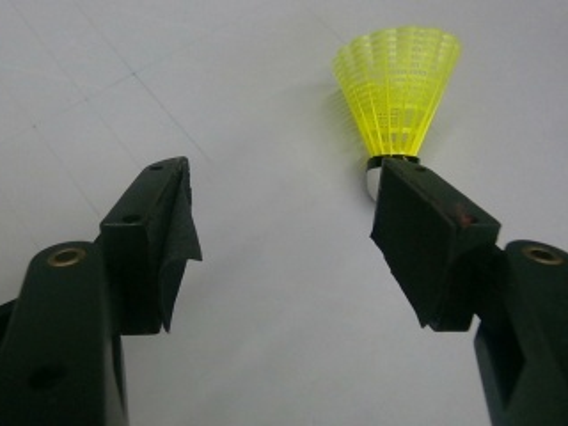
**Question:** Find the depth of the point at 178,203. In centimetres, please.
**Answer:** approximately 9.1 centimeters

**Question:** Range to the point at 315,196 in centimetres?
**Answer:** approximately 20.8 centimeters

**Question:** Seen from the camera, which is farther off, the point at 212,112 or the point at 382,357?
**Answer:** the point at 212,112

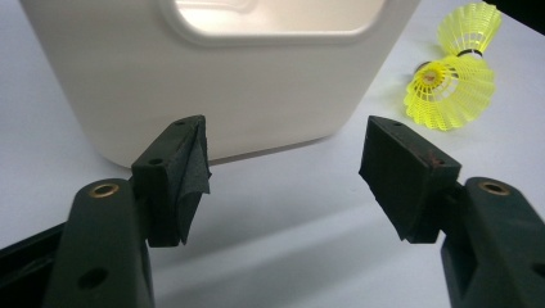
**Question:** Find the depth of the point at 30,139. In centimetres, please.
**Answer:** approximately 15.4 centimeters

**Question:** Range to the point at 169,253 in centimetres?
**Answer:** approximately 13.1 centimeters

**Question:** Seen from the camera, which is farther off, the point at 422,40 or the point at 35,78?
**Answer:** the point at 422,40

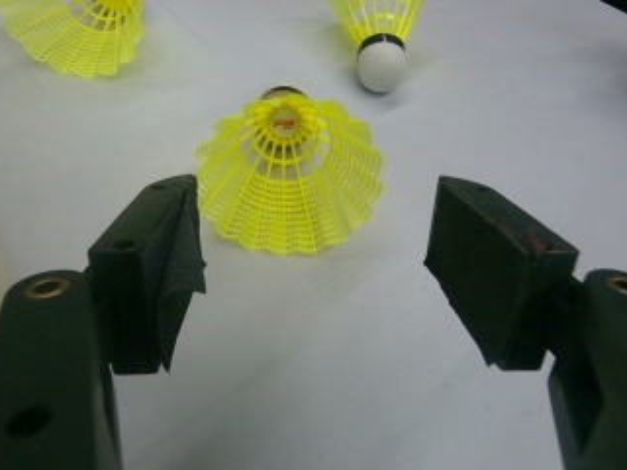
**Question:** Find the depth of the point at 208,322. In centimetres, please.
**Answer:** approximately 14.1 centimeters

**Question:** Range to the point at 443,328 in centimetres?
**Answer:** approximately 16.2 centimeters

**Question:** Seen from the camera, which is farther off, the point at 116,93 or the point at 588,318?
**Answer:** the point at 116,93

